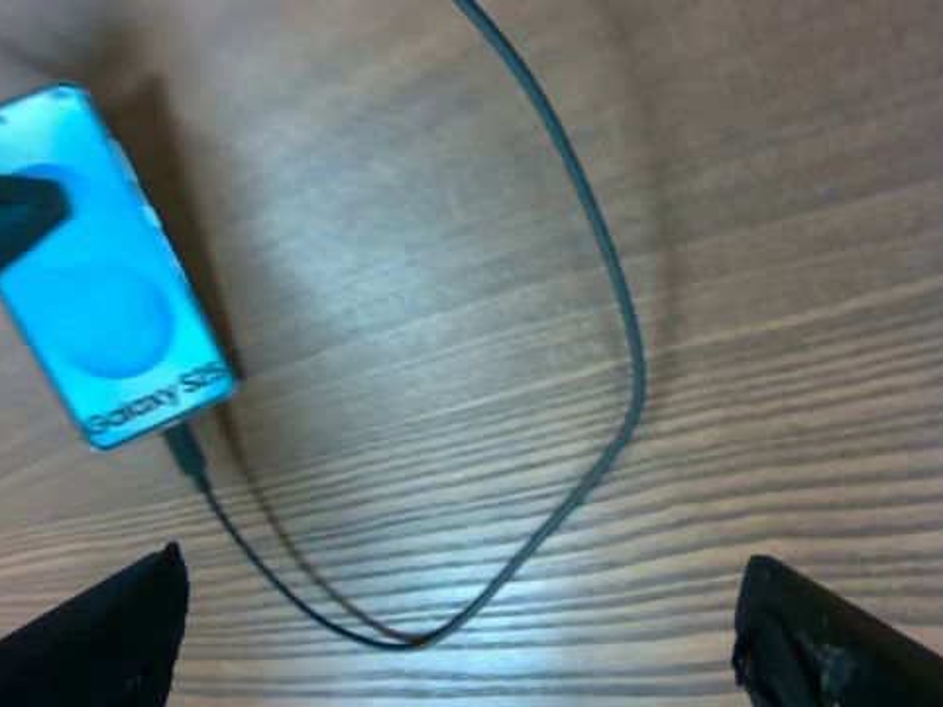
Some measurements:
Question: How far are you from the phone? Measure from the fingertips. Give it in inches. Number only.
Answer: 9.5

